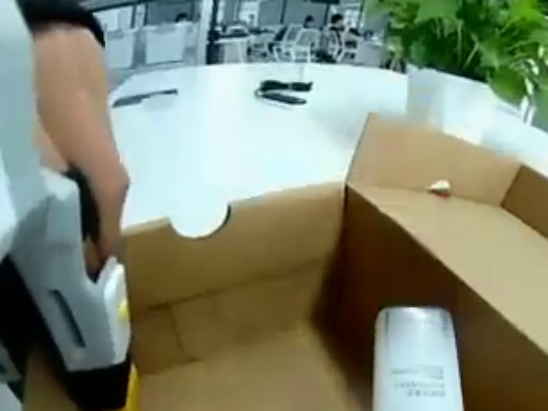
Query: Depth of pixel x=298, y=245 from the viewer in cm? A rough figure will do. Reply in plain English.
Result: The scene depth at pixel x=298, y=245 is 19 centimeters.
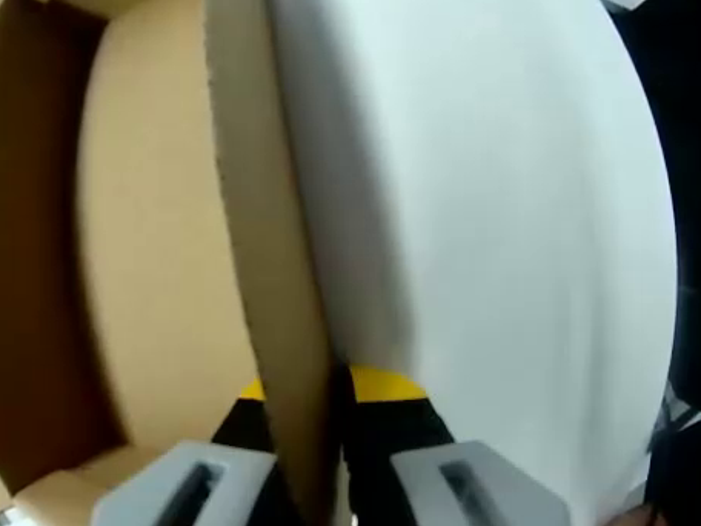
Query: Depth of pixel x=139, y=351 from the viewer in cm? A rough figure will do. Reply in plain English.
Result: The scene depth at pixel x=139, y=351 is 13 centimeters.
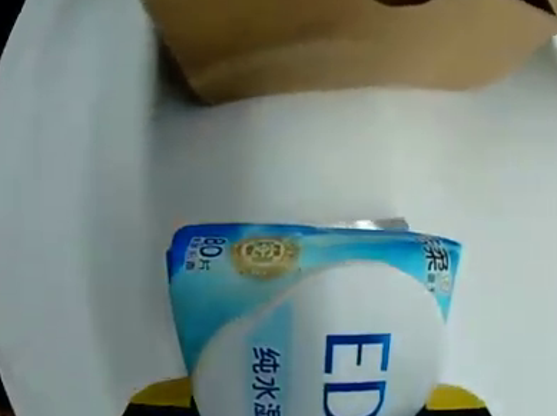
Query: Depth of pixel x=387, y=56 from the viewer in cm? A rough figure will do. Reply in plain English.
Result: The scene depth at pixel x=387, y=56 is 11 centimeters.
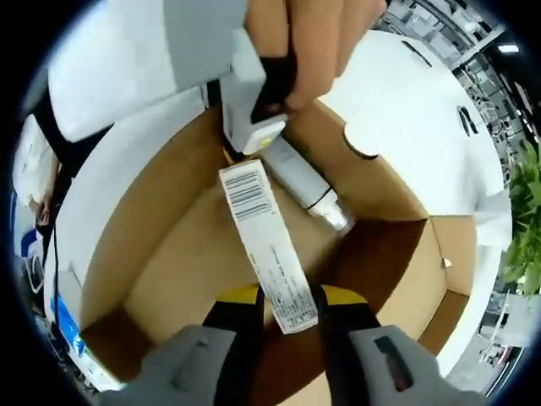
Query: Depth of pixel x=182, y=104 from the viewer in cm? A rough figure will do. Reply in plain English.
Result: The scene depth at pixel x=182, y=104 is 18 centimeters.
